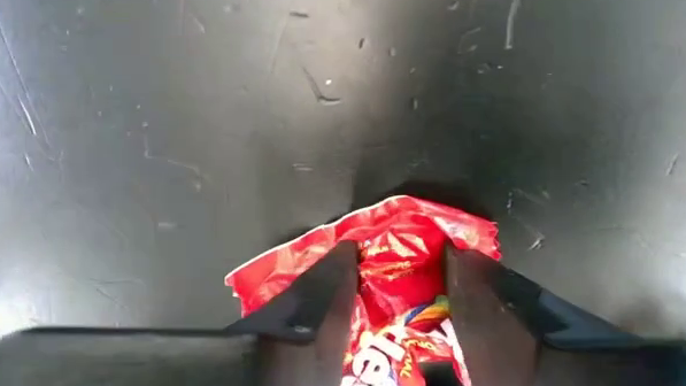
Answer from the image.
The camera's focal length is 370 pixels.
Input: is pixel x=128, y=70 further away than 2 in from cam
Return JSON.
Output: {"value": true}
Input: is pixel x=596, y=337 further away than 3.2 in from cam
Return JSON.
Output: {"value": false}
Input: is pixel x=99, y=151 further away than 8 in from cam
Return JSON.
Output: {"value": false}
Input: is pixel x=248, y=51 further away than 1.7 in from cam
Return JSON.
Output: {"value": true}
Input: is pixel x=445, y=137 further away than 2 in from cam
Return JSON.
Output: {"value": true}
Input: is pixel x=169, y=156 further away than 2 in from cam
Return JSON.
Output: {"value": true}
